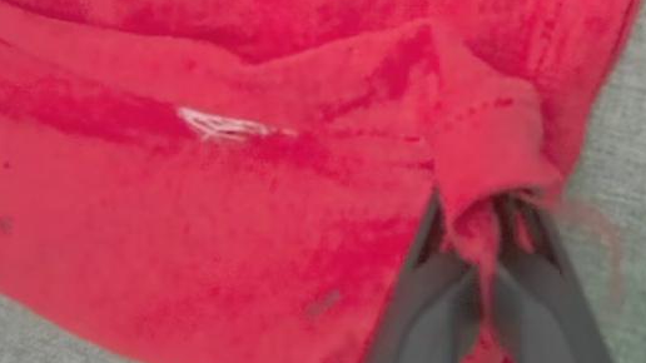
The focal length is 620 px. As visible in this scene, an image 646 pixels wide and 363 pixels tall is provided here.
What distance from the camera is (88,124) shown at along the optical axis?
155mm

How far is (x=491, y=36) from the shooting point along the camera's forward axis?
0.381ft

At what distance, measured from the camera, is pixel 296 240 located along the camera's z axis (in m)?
0.13

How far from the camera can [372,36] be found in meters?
0.12

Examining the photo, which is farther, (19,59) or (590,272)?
(19,59)

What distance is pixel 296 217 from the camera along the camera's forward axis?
12.7 cm

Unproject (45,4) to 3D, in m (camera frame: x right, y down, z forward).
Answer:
(-0.065, -0.043, 0.162)

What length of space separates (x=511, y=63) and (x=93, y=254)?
0.326ft

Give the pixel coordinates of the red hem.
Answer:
[480, 145]

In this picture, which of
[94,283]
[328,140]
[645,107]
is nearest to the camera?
[645,107]

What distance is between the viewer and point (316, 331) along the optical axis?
0.12 m

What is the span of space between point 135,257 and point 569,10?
0.342 feet

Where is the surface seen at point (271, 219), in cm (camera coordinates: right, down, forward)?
(-1.0, 0.7, 13.0)

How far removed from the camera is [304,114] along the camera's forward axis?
0.13 m

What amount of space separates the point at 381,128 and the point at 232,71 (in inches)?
1.33

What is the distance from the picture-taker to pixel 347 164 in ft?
0.41
